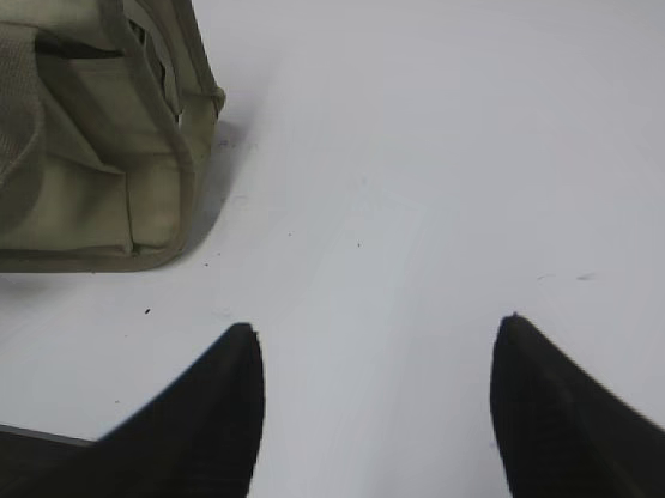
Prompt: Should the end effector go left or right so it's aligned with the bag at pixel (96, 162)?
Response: left

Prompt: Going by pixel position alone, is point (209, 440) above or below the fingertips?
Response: below

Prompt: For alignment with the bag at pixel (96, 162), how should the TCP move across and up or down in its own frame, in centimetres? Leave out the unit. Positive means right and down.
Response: -15.7, 2.2

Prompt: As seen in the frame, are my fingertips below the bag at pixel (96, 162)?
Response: yes

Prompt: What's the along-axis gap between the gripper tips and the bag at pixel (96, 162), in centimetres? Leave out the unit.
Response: 23.0

